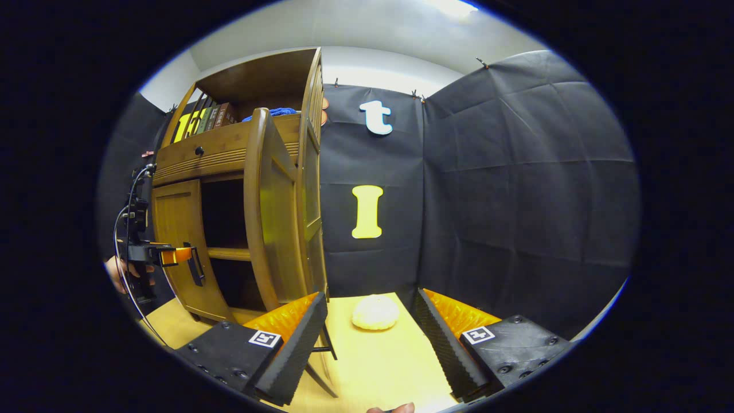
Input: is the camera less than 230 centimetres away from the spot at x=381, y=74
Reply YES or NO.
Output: YES.
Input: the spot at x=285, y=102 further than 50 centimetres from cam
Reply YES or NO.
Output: YES.
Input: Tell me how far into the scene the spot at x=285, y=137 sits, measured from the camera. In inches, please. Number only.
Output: 14.1
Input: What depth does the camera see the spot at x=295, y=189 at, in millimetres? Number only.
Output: 348
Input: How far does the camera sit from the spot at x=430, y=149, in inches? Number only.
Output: 41.0
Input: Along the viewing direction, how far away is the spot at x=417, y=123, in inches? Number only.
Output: 43.1
